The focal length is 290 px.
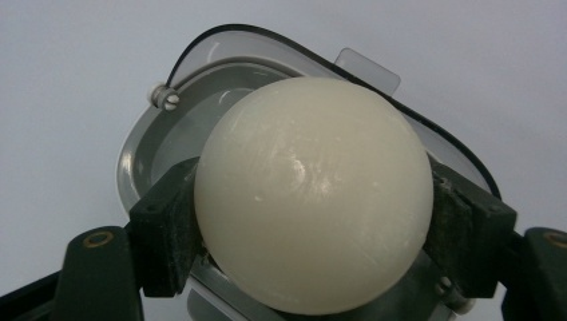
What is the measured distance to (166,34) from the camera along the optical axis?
170 mm

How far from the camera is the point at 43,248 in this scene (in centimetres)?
15.2

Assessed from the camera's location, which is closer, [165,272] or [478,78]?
[165,272]

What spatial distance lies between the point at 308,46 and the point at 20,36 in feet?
0.584

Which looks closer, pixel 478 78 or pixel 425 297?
pixel 425 297

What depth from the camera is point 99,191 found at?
156mm

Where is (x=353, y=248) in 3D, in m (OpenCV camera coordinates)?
(0.017, 0.021, 0.068)

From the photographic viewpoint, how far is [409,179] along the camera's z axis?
0.238 feet

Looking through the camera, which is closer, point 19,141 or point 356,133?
point 356,133

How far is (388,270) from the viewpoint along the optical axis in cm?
7.0

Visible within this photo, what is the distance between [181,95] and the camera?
4.50 inches

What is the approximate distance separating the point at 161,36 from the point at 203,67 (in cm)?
8.2

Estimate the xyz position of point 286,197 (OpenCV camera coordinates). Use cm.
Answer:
(0.1, 0.9, 6.9)

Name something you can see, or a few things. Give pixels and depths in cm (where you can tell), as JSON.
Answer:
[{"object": "clear hinged lid", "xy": [364, 63]}, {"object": "cream-white ball", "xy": [312, 201], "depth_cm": 6.9}, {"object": "small grey oval container", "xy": [138, 161], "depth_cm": 10.7}]

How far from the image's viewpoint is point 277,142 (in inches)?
2.85

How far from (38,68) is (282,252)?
0.196 m

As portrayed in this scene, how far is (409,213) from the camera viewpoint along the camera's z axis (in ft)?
0.236

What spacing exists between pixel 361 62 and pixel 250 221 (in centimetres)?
5.2
